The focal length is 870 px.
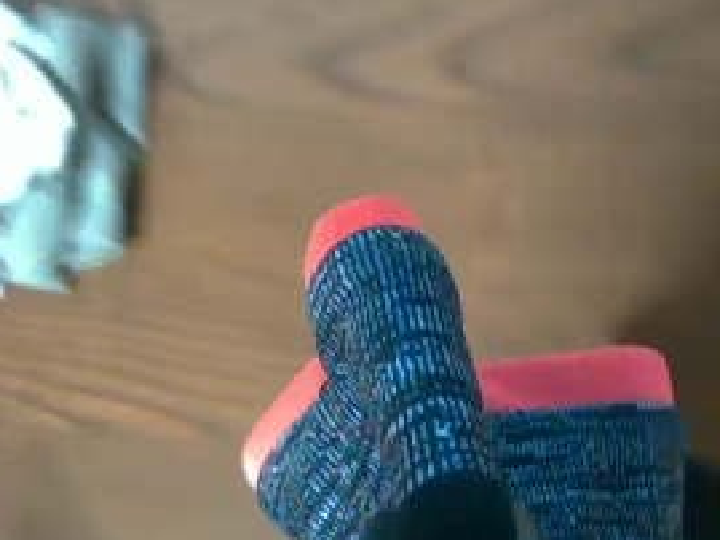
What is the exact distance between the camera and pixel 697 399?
44.8cm

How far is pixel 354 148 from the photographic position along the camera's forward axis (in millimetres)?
561

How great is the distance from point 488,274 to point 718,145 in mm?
153

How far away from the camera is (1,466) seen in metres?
0.58

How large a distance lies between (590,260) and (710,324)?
7.6 cm

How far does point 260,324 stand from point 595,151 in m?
0.23

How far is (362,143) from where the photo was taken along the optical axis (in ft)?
1.83

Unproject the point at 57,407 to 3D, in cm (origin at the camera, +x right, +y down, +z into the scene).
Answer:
(-18.9, 8.7, 57.6)

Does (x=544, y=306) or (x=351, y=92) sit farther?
(x=351, y=92)

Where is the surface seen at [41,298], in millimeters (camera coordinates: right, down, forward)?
(-209, 19, 605)

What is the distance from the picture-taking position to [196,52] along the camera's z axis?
62.5 cm

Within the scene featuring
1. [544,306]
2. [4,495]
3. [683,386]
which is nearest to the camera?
[683,386]

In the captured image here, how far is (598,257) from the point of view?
0.49 metres

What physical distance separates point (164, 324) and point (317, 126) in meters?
0.16

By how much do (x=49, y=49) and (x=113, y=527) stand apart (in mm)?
301

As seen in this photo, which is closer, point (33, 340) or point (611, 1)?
point (611, 1)

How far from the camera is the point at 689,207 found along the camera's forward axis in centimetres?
47.8

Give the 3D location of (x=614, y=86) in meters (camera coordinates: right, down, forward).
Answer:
(0.156, -0.112, 0.514)

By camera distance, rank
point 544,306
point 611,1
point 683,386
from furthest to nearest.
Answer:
point 611,1 > point 544,306 > point 683,386

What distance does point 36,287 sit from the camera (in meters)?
0.58

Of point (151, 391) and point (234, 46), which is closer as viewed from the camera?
point (151, 391)

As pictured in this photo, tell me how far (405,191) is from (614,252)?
0.13m

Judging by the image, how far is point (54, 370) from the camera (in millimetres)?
585
